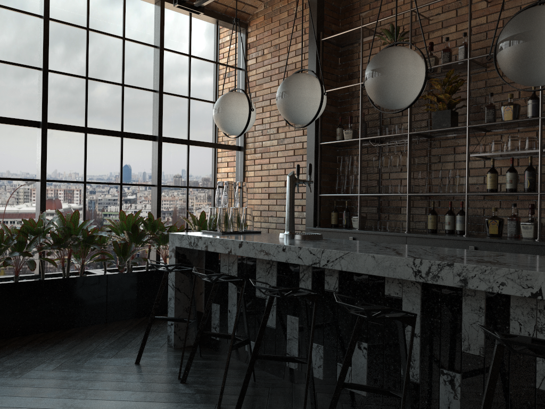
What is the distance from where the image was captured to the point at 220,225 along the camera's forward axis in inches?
145

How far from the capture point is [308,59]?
17.4ft

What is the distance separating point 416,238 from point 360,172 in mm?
966

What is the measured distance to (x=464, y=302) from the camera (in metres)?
2.16

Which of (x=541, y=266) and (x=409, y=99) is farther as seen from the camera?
(x=409, y=99)

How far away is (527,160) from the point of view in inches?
156

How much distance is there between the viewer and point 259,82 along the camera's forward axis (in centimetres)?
595

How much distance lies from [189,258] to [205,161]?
2.29 m

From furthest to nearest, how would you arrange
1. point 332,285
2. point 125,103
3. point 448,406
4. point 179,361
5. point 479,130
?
point 125,103 > point 479,130 > point 179,361 > point 332,285 > point 448,406

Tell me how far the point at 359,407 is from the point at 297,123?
1.78 meters

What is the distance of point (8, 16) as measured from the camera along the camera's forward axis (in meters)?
4.37

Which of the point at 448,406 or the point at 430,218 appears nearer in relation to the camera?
the point at 448,406

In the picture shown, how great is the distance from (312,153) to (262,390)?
296cm

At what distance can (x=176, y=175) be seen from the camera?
558 centimetres

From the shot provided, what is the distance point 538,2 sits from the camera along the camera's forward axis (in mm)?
2070

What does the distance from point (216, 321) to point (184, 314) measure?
0.30 m

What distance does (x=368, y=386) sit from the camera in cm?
216

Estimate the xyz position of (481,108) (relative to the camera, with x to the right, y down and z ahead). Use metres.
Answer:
(1.89, -0.86, 4.26)

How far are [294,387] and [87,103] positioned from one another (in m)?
3.54

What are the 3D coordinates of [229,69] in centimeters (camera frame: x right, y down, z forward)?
(-55, -174, 608)

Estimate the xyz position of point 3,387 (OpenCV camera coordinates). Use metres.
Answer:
(-1.62, 1.11, 2.85)

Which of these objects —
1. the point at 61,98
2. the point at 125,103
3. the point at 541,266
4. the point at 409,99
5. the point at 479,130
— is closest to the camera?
the point at 541,266

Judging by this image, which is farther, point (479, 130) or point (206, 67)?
point (206, 67)
